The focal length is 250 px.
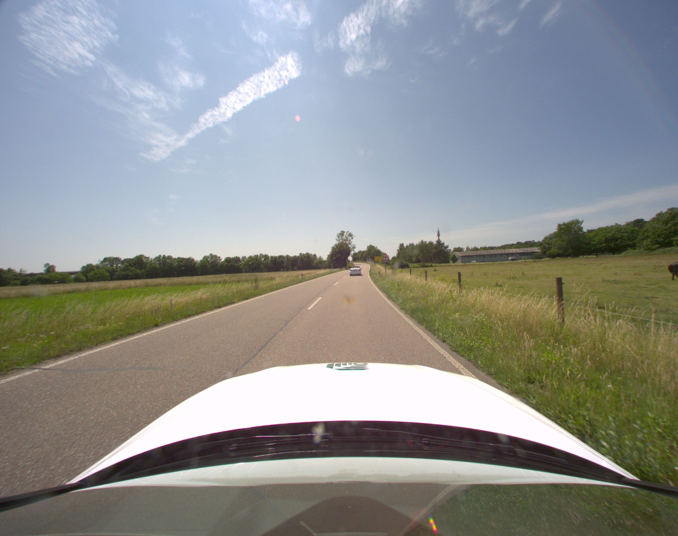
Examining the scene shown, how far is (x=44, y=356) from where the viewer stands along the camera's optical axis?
4.40 metres

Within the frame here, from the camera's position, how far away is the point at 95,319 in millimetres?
8118

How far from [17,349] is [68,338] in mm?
1011

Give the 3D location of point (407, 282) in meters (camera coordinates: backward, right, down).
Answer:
(-17.62, 4.43, 1.09)

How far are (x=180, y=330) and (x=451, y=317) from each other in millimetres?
6793

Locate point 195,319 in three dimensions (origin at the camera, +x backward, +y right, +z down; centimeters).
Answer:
(-765, -446, 159)

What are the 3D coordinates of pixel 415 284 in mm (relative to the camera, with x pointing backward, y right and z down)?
(-15183, 4289, 1072)

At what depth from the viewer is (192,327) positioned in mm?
6726

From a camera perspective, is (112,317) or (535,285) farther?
(535,285)

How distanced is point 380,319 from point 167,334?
533 centimetres

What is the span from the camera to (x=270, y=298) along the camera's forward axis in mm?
12818

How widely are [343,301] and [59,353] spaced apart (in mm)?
8321

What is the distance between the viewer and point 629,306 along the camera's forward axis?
31.8 feet

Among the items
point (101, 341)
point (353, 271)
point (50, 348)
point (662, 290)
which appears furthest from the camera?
point (353, 271)

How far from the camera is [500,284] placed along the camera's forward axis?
1906 centimetres

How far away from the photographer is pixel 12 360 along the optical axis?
4187 mm

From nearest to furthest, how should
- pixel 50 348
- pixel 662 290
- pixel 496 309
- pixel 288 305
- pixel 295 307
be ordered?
pixel 50 348, pixel 496 309, pixel 295 307, pixel 288 305, pixel 662 290

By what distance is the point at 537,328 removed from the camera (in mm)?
5439

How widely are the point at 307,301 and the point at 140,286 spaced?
43258 mm

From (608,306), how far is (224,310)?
1477 centimetres

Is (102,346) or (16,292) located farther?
(16,292)

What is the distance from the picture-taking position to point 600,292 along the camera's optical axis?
1398 centimetres

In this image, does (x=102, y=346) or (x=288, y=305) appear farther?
(x=288, y=305)
